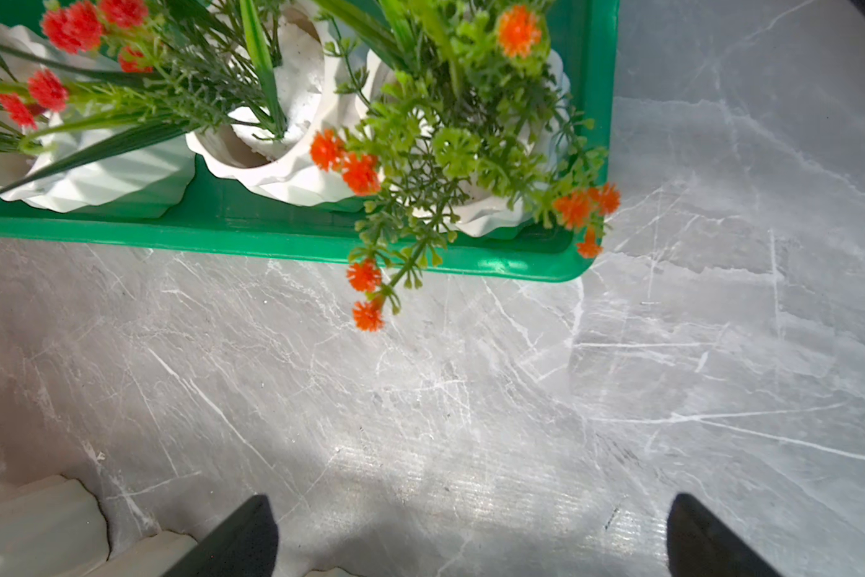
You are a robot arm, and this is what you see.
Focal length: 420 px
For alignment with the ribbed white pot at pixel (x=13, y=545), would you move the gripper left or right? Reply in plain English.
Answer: With respect to the fingers, the ribbed white pot at pixel (x=13, y=545) is located on the left.
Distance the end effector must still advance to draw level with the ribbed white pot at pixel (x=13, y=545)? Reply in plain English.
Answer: Along the gripper's pointing direction, the ribbed white pot at pixel (x=13, y=545) lies ahead of the fingertips by 0.102 m.
